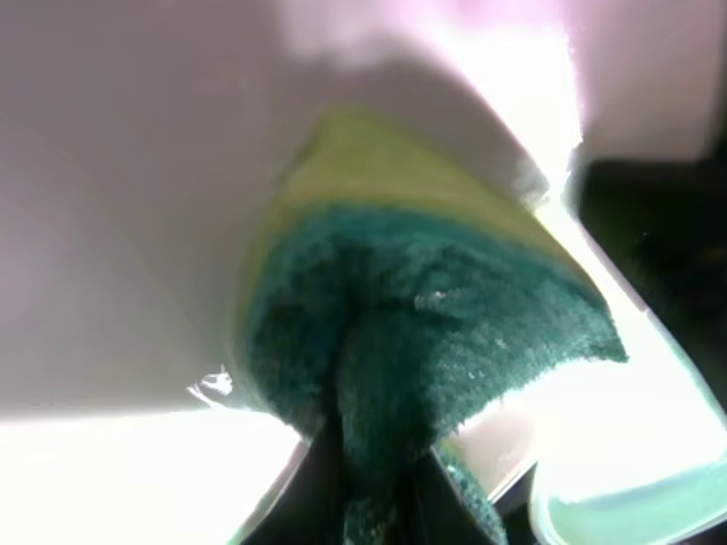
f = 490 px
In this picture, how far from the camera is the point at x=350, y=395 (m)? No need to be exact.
Approximately 0.08 metres.
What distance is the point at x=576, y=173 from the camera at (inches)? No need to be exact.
Approximately 4 inches.
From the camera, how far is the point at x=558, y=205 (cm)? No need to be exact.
Approximately 10 centimetres.
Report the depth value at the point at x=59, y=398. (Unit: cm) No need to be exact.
Approximately 8 centimetres.
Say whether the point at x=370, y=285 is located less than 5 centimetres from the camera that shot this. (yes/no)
No.
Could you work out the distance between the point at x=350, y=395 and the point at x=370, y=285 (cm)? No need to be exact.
Approximately 2 centimetres.
